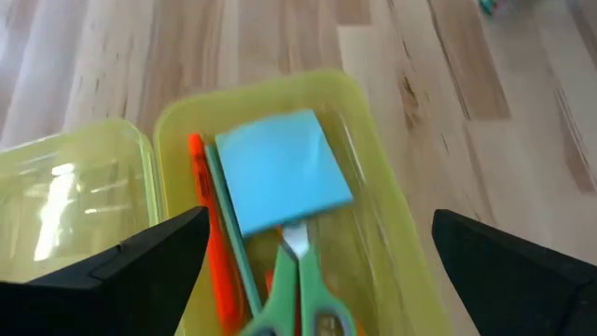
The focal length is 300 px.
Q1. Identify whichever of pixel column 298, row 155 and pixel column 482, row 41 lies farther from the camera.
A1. Pixel column 482, row 41 is the farther one.

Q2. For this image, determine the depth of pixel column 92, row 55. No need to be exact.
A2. Around 252 millimeters.

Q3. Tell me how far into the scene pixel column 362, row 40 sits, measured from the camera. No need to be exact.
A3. I'd say 264 millimeters.

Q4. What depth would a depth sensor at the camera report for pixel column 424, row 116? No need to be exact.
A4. 242 millimeters from the camera.

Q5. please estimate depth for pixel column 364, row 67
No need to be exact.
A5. It's about 255 millimeters away.

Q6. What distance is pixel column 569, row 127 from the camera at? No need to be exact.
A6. Pixel column 569, row 127 sits about 242 millimeters away.

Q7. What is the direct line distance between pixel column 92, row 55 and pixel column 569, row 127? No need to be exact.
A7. It's about 398 millimeters.

